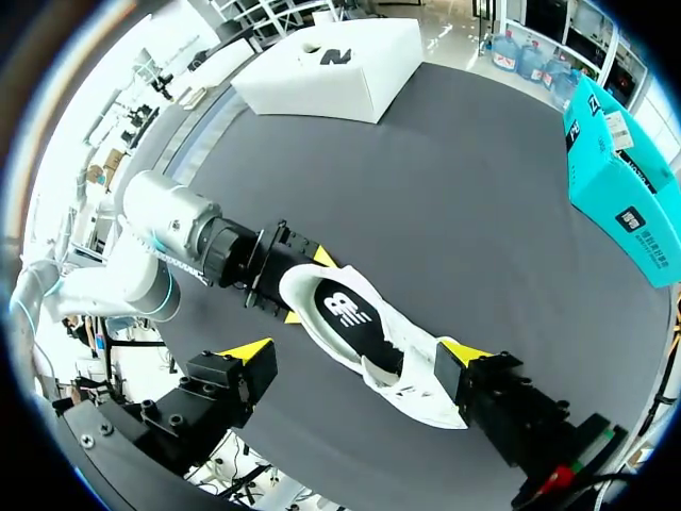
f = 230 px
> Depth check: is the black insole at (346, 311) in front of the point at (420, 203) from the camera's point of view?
Yes.
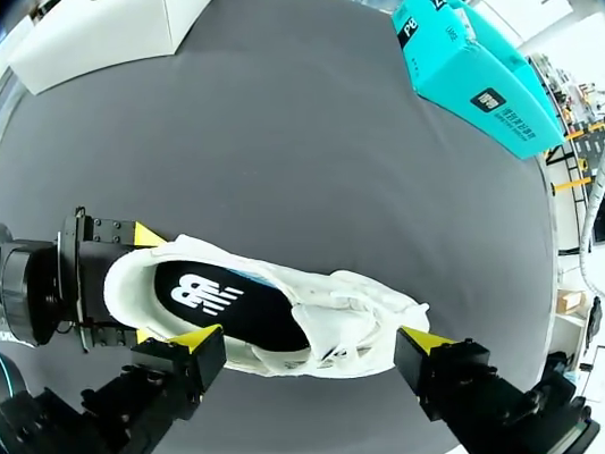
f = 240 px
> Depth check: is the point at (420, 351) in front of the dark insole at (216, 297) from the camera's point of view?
Yes.
